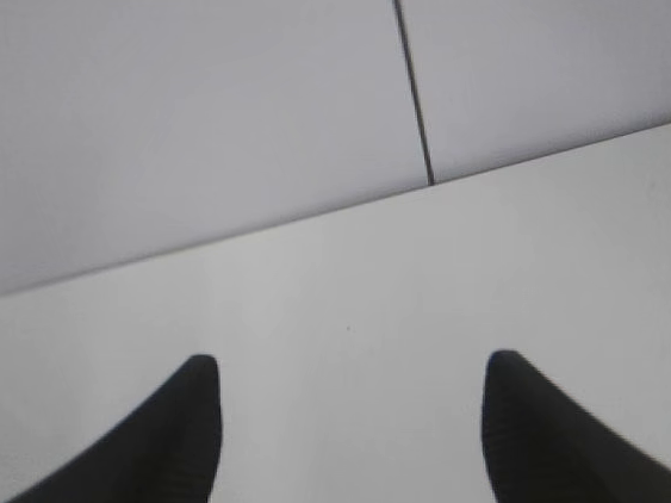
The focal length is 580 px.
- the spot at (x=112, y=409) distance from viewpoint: 35.1 cm
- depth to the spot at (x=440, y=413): 29.8 cm
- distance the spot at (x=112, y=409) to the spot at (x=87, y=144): 16.1 cm
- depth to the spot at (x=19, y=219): 40.2 cm
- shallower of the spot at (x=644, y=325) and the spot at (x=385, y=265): The spot at (x=644, y=325)
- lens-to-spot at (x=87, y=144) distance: 36.5 cm
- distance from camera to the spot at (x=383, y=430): 30.1 cm
